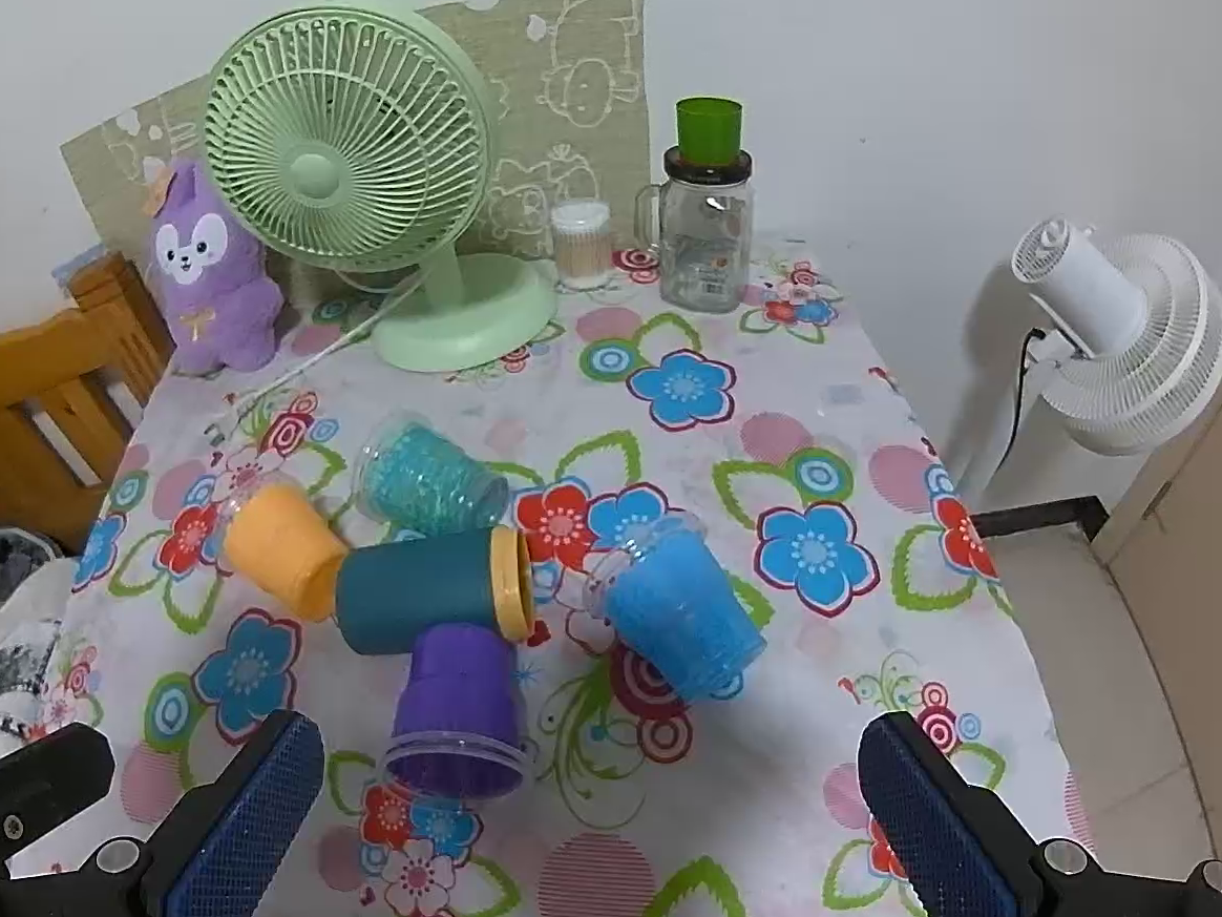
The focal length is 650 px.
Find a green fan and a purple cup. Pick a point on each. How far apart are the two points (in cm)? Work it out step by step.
Green fan: at (345, 115), depth: about 30.5 cm
Purple cup: at (457, 735), depth: about 26.6 cm
Offset across the image: about 34.6 cm
Depth offset = 30.5 - 26.6 = 3.9 cm
Straight-line distance = sqrt(offset across the image^2 + depth offset^2) = sqrt(34.6^2 + 3.9^2) = 34.8 cm
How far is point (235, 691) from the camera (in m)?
0.36
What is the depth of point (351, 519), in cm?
44.2
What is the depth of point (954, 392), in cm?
84.5
